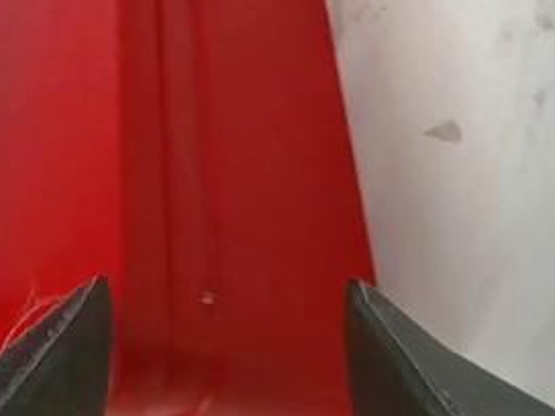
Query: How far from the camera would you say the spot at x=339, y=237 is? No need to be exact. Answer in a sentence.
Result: The spot at x=339, y=237 has a depth from the camera of 8in.
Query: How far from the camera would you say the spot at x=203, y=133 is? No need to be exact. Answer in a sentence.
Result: The spot at x=203, y=133 has a depth from the camera of 8in.
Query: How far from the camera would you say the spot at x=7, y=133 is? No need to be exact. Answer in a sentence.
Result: The spot at x=7, y=133 has a depth from the camera of 9in.
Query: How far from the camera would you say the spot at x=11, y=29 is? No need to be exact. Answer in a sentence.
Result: The spot at x=11, y=29 has a depth from the camera of 10in.
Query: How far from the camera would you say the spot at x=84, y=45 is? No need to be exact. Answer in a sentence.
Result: The spot at x=84, y=45 has a depth from the camera of 8in.
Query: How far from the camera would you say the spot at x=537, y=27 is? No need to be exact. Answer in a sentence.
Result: The spot at x=537, y=27 has a depth from the camera of 8in.
